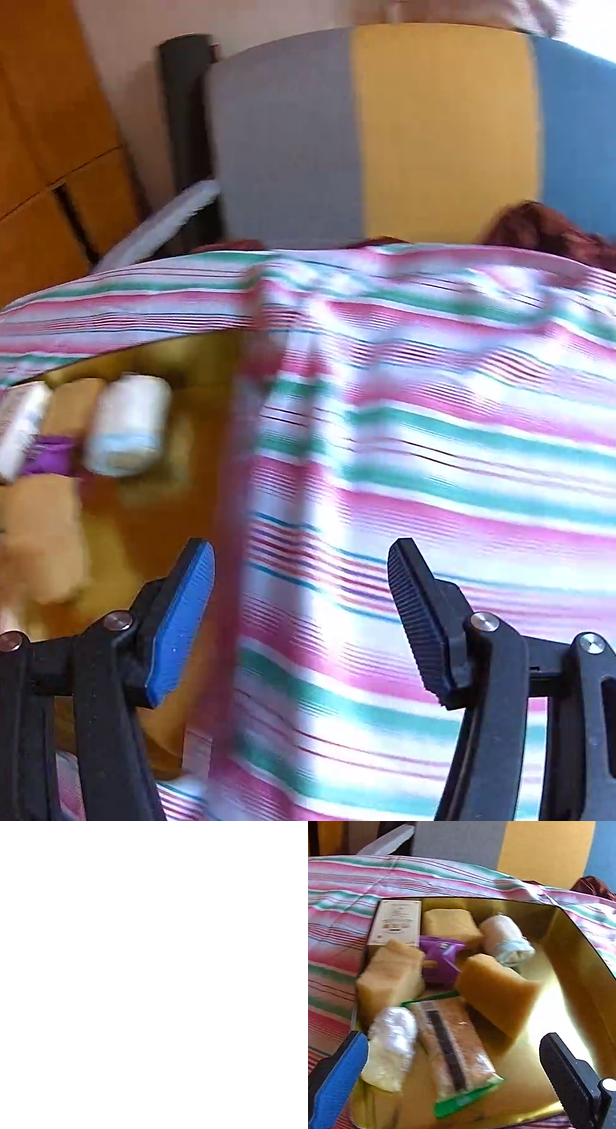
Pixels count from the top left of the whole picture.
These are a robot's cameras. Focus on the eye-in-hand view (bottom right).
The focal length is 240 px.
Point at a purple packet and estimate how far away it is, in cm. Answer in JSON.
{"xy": [441, 960], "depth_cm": 25.8}
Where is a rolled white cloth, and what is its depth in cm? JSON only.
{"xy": [507, 941], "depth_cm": 28.2}
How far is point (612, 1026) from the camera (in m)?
0.24
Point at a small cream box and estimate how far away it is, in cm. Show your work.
Position in the image: (396, 922)
Endpoints: (372, 921), (420, 923)
Apparent size = √((420 − 372)² + (923 − 921)²) = 48 px
Actual size ≈ 5.5 cm
Distance = focal length × actual size / apparent size = 240 × 5.5 / 48 = 27.5 cm
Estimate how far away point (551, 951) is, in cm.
34.4
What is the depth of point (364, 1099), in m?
0.16
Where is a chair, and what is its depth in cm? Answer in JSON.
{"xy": [548, 822], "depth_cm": 80.0}
